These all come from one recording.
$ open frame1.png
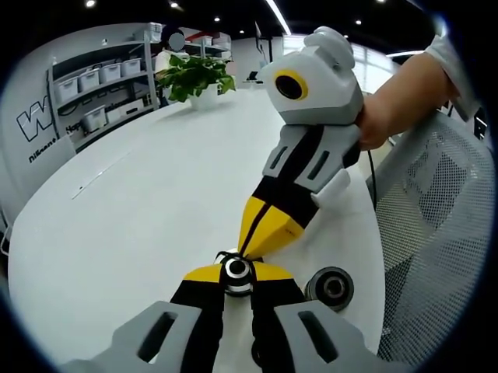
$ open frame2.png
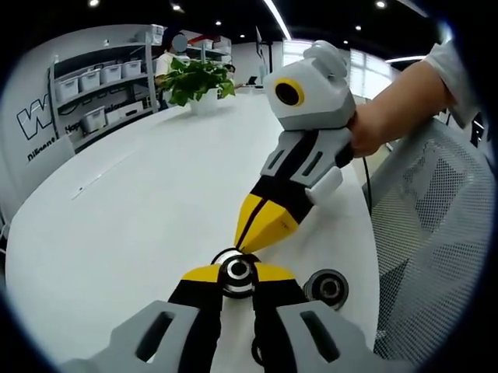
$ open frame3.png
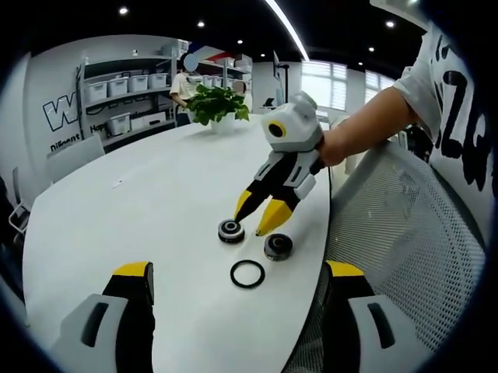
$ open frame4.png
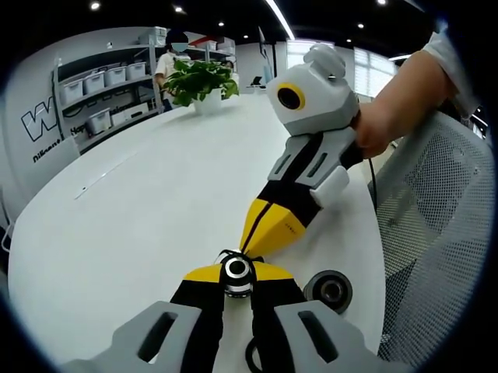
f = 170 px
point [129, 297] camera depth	0.106 m
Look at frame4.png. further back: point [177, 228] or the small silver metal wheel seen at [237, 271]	Point [177, 228]
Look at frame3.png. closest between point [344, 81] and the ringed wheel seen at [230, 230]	The ringed wheel seen at [230, 230]
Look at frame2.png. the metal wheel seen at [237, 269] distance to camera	0.125 m
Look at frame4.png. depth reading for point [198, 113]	0.749 m
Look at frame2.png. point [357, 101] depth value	3.779 m
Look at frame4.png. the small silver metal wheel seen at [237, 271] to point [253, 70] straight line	5.320 m
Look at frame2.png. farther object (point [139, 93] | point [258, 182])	Point [139, 93]
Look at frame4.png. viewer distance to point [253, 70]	3.998 m
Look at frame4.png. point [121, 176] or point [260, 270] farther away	Point [121, 176]
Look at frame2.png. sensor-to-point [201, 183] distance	0.258 m
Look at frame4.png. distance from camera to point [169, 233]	0.175 m
